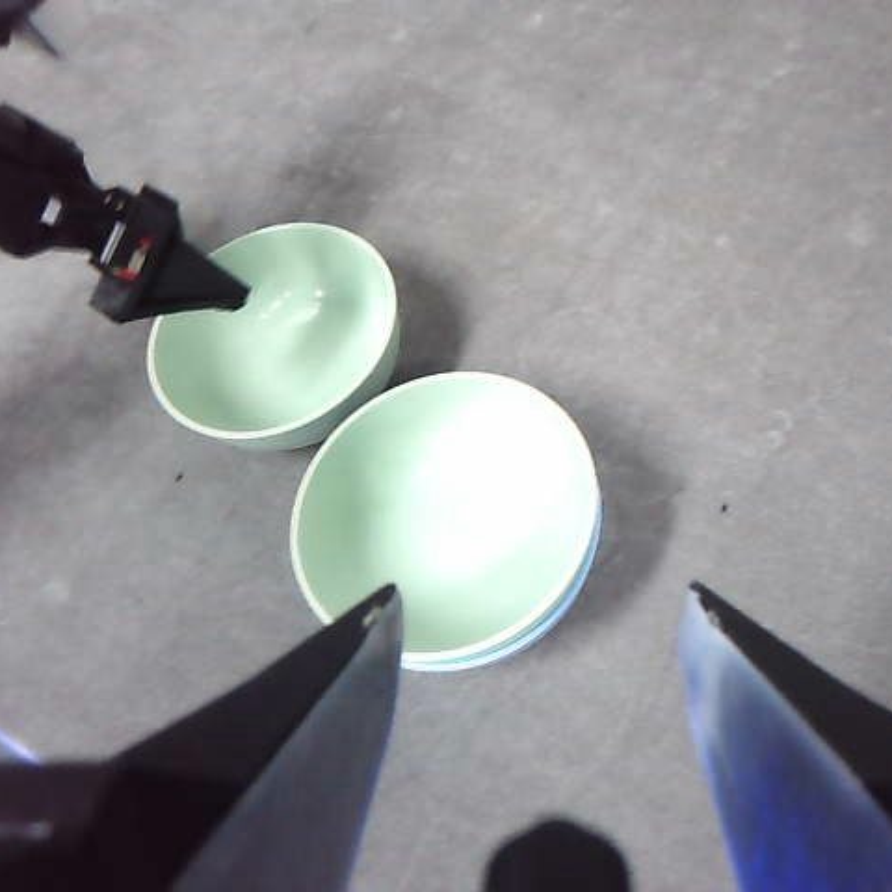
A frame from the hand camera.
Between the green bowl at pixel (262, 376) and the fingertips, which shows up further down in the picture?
the fingertips

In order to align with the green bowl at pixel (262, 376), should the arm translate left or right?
left

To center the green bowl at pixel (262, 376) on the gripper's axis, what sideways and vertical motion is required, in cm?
left 16.1, then down 6.6

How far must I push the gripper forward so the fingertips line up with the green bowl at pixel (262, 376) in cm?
34.8

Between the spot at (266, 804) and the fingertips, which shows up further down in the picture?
the spot at (266, 804)

